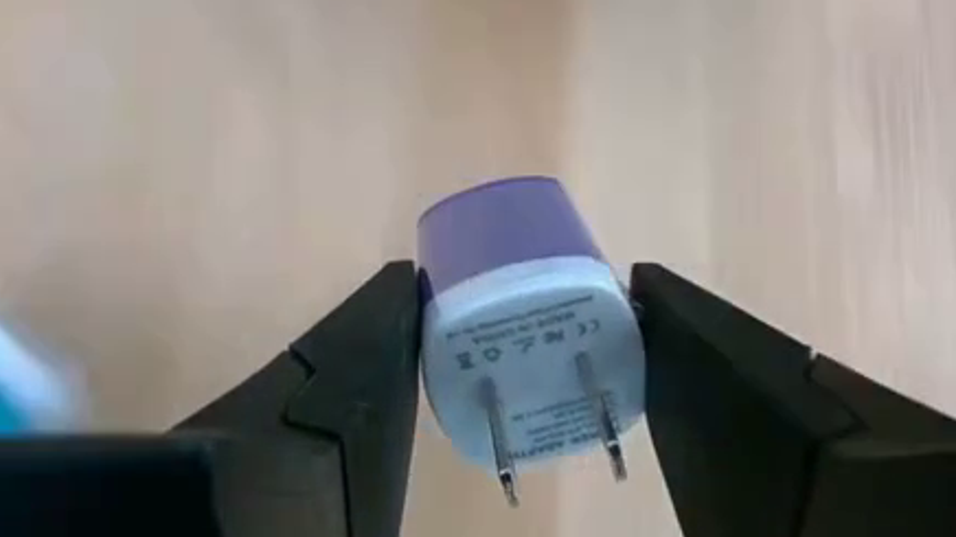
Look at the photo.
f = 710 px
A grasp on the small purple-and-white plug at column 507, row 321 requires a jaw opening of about 3cm.
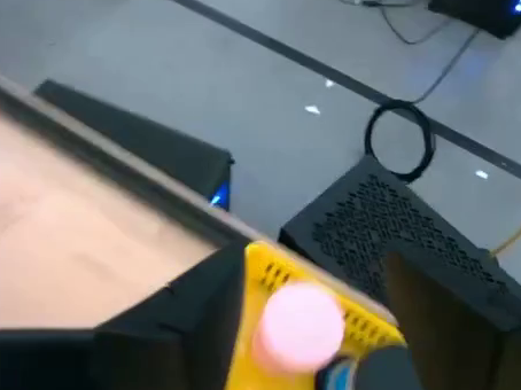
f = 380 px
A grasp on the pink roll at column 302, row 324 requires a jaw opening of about 4cm.
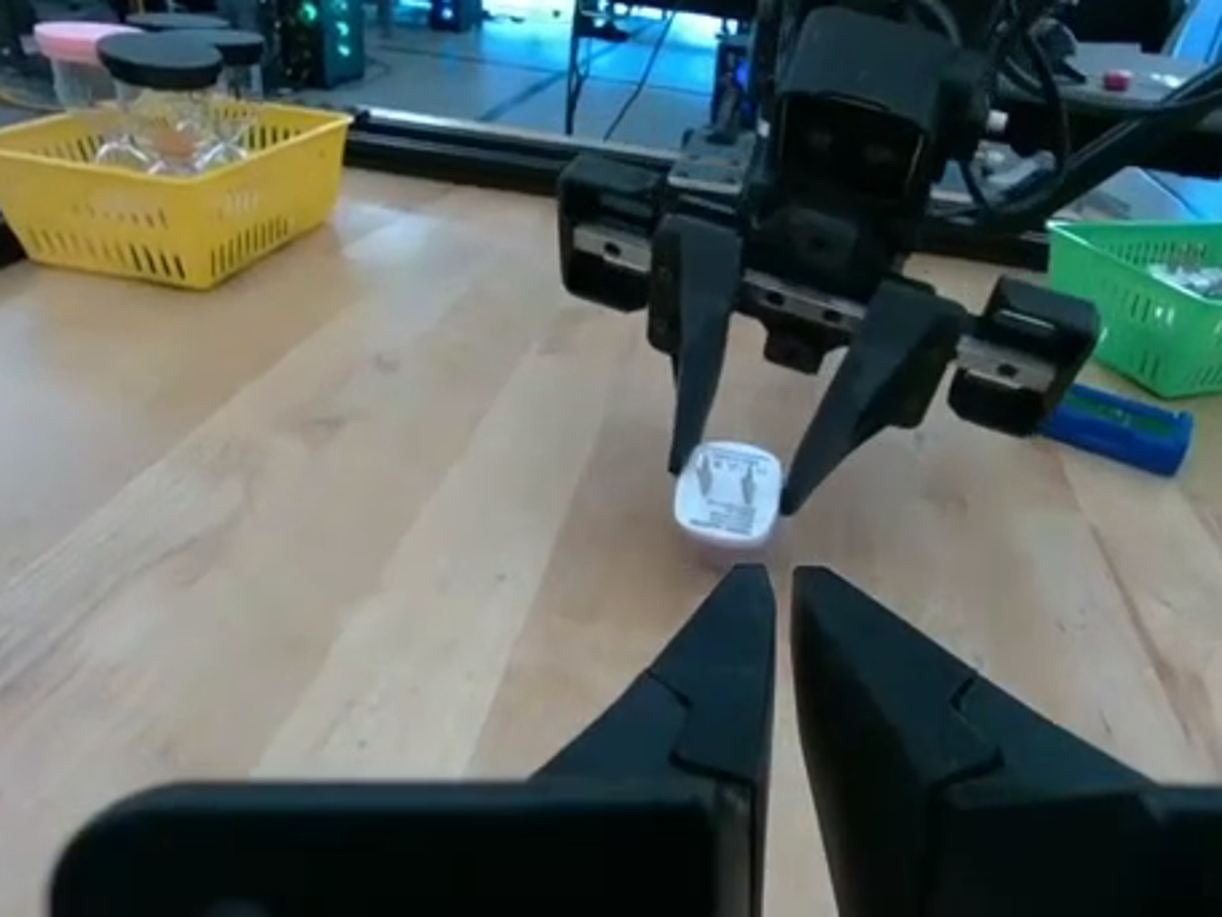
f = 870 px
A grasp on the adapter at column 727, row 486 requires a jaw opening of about 3cm.
